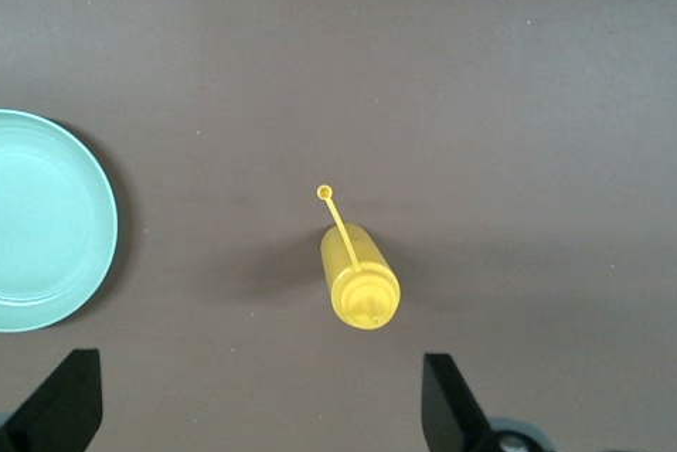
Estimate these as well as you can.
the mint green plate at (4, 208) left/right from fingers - left 0.257m
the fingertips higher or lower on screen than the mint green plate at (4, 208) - lower
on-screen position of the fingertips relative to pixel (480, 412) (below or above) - above
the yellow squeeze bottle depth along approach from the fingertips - 0.198m
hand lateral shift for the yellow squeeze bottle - right 0.053m
